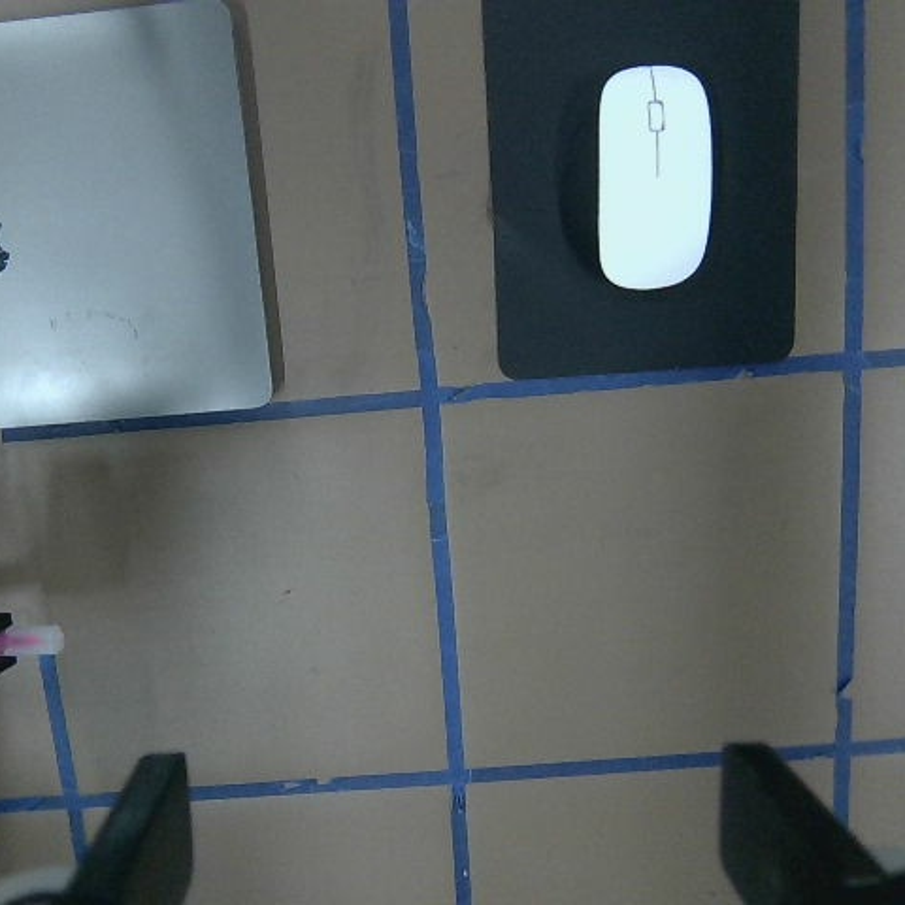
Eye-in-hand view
gripper advance to level with the mouse (metres):
0.31
gripper centering move for the mouse (metres; positive means right and down):
(+0.13, -0.20)
